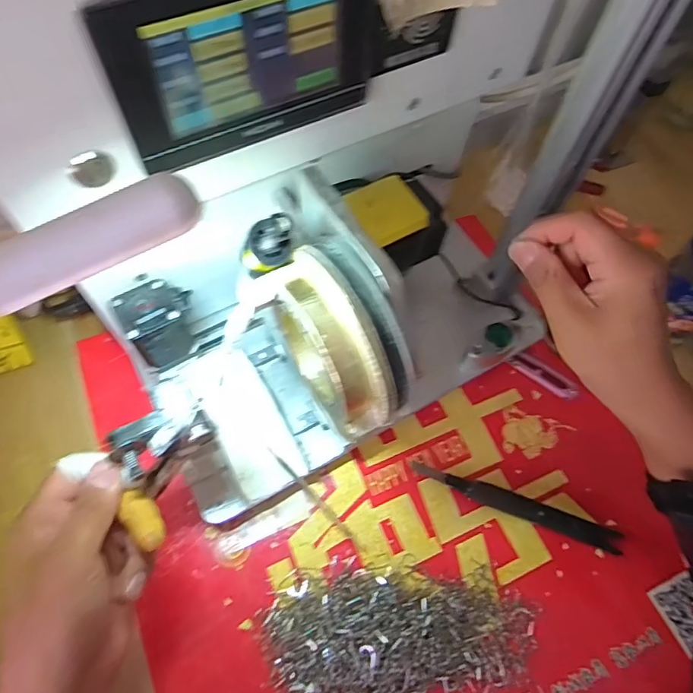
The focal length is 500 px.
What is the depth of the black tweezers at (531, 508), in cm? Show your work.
Edges: (411, 466), (617, 543)
Real size across the view: about 18.2 cm
Apparent size = sqrt((617 - 411)^2 + (543 - 466)^2) = 220 px
Distance = focal length * real size / apparent size = 500 * 18.2 / 220 = 41.4 cm
